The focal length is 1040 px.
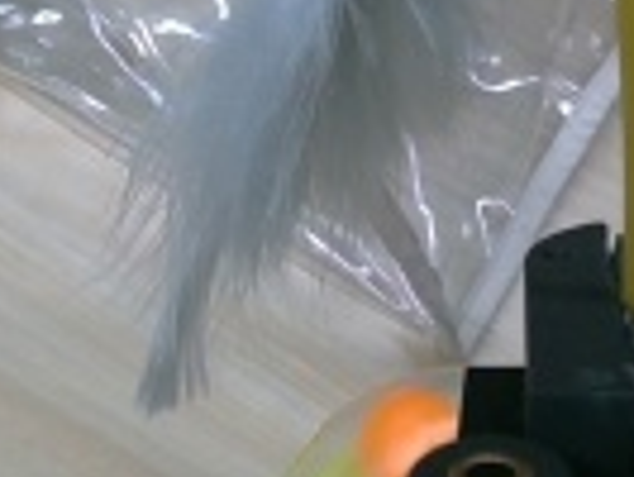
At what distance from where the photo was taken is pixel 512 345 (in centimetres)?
31.5

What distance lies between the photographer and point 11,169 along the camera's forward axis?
0.346 meters

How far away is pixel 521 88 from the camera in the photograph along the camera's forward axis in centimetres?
34.8

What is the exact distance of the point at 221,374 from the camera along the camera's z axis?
12.46 inches

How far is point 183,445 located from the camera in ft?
1.013

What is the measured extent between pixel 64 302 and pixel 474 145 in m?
0.135

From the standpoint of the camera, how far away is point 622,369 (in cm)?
8.1

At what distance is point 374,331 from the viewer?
1.051ft

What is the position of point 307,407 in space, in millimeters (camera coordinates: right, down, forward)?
(-2, 50, 312)

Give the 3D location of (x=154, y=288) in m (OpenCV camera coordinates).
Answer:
(-0.046, 0.015, 0.328)

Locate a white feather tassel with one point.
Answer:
[255, 102]

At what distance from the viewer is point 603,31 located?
0.354 metres
